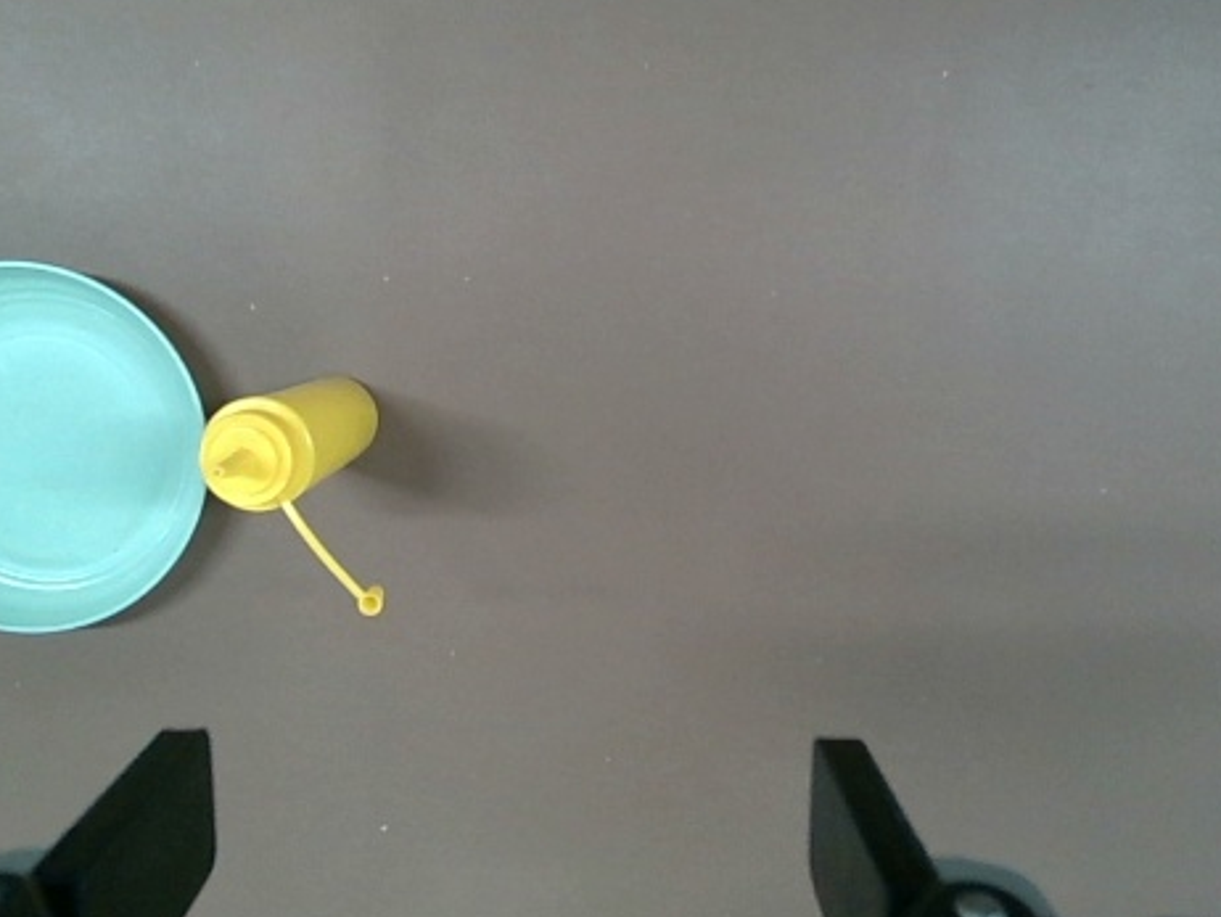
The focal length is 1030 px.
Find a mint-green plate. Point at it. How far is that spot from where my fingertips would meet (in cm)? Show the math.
Where the fingertips would meet: at (520, 760), depth: about 16.4 cm
Mint-green plate: at (19, 421), depth: about 55.3 cm
Ahead = object depth - fingertip depth = 55.3 - 16.4 = 38.9 cm
Right of the fingertips: about -29.9 cm
Down from the fingertips: about -4.2 cm
Total distance = sqrt(ahead^2 + right^2 + down^2) = sqrt(38.9^2 + (-29.9)^2 + (-4.2)^2) = 49.2 cm
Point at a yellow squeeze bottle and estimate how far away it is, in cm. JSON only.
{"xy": [268, 447], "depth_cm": 41.1}
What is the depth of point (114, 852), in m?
0.12
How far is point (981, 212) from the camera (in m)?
0.55
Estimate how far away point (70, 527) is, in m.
0.56
